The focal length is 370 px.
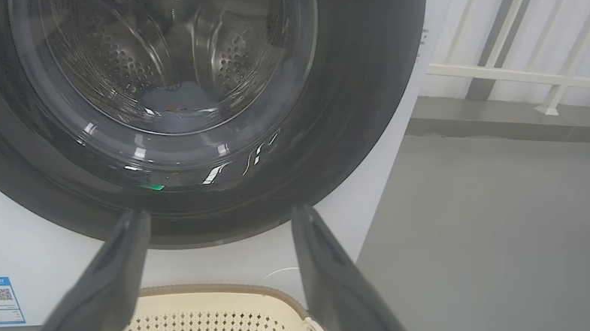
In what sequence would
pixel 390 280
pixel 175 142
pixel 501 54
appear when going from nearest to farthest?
pixel 175 142 < pixel 390 280 < pixel 501 54

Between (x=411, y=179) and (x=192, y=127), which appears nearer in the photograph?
(x=192, y=127)

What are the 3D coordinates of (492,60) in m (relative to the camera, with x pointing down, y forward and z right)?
(-0.386, 1.441, 0.716)

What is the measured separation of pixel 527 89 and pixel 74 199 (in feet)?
5.692

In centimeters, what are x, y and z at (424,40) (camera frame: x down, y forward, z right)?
(-13.2, 40.6, 13.5)

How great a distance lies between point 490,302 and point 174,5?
2.401 feet

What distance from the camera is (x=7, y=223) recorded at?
14.80 inches

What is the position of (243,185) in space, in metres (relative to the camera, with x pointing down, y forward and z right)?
(0.024, 0.402, -0.057)

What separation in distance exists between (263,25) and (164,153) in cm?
17.8

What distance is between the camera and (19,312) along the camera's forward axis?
0.454 meters

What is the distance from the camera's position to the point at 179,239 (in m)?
0.404

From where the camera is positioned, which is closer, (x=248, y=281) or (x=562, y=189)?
(x=248, y=281)

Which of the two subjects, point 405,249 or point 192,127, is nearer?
point 192,127

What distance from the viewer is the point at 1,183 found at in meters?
0.319

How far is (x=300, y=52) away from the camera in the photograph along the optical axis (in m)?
0.374

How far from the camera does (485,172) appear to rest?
116.8cm

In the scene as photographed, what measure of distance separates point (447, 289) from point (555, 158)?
0.861m

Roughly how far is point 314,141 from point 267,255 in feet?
0.673

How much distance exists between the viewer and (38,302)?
1.487 ft

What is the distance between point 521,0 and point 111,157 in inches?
57.91

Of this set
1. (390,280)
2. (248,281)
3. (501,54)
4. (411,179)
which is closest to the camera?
(248,281)

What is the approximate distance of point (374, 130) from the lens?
0.397 metres

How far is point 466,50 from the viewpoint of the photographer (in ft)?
4.647
